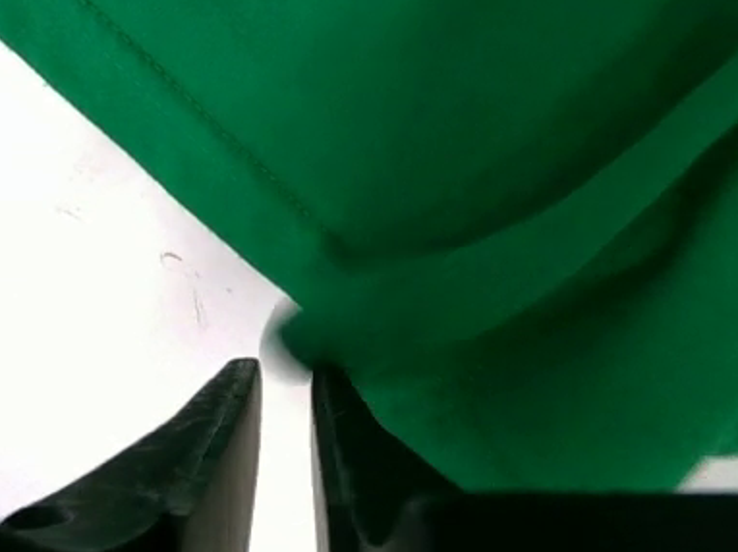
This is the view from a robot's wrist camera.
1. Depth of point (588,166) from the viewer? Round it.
Estimated at 12 centimeters.
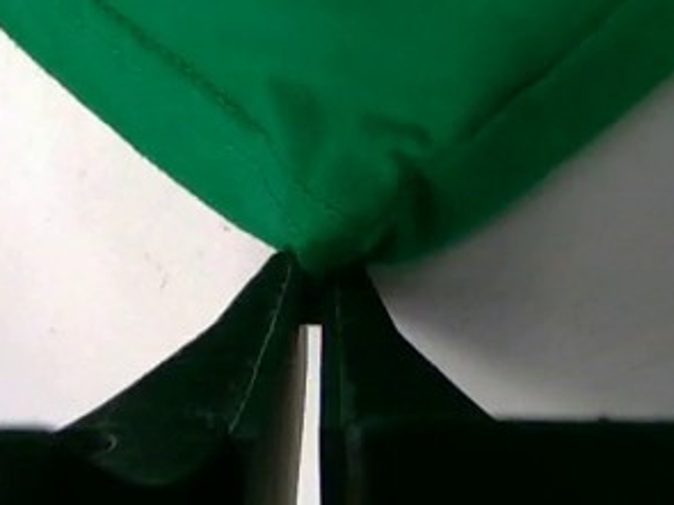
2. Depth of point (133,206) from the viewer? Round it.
Estimated at 18 centimeters.
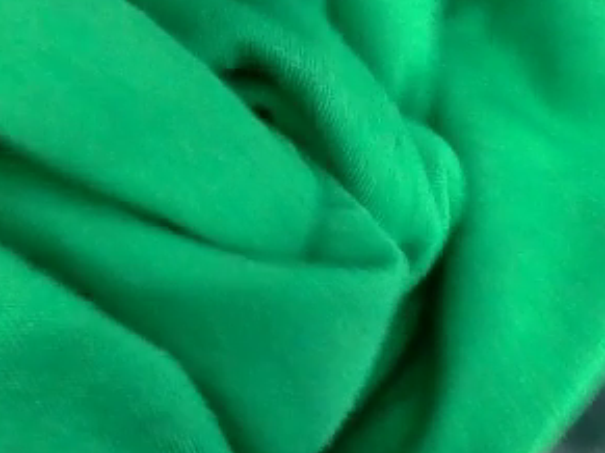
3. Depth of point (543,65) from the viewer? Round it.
Estimated at 15 centimeters.
